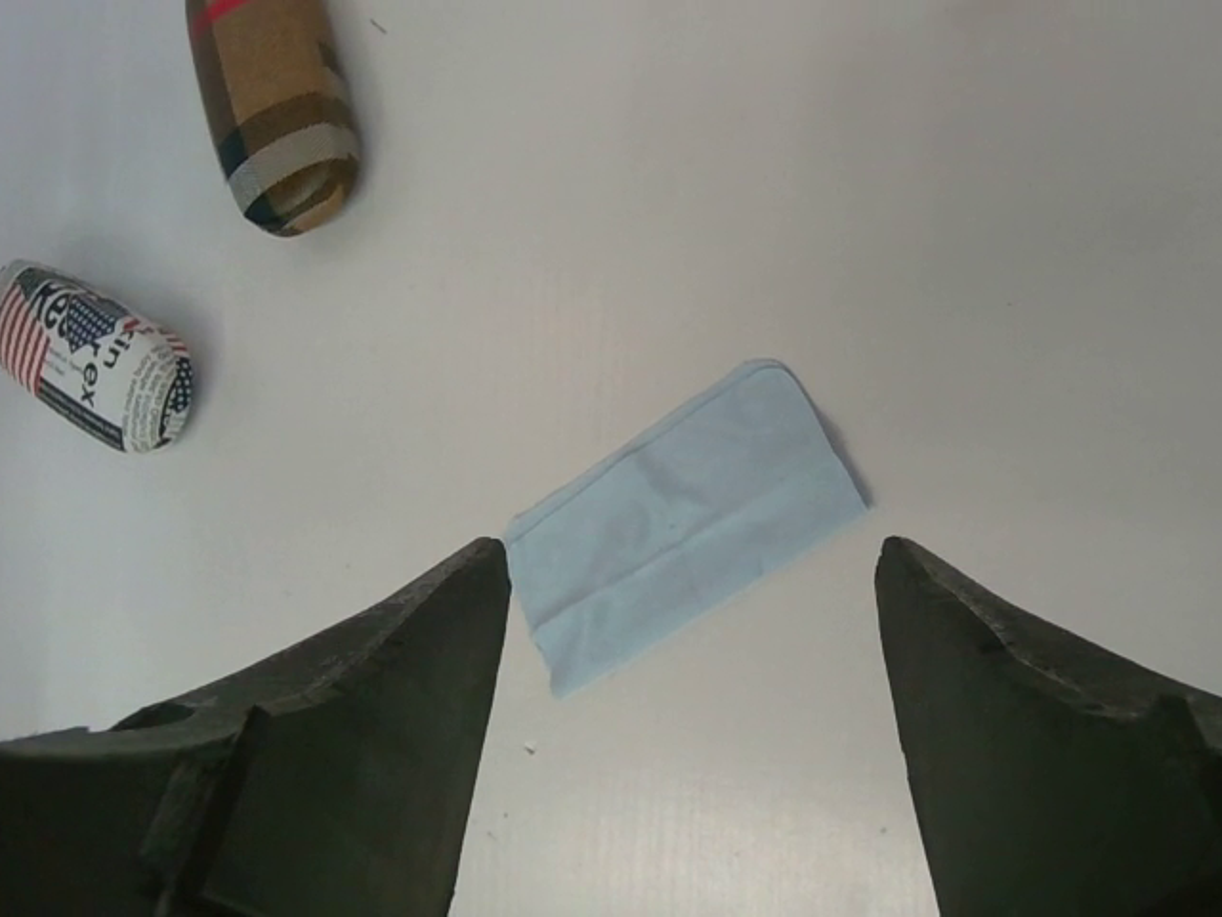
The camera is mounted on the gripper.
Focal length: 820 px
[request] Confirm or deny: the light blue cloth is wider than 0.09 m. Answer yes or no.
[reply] no
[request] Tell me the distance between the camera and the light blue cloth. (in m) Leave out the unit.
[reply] 0.289
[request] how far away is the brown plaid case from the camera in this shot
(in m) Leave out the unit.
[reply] 0.355
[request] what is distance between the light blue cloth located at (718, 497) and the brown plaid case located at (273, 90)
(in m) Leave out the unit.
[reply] 0.268
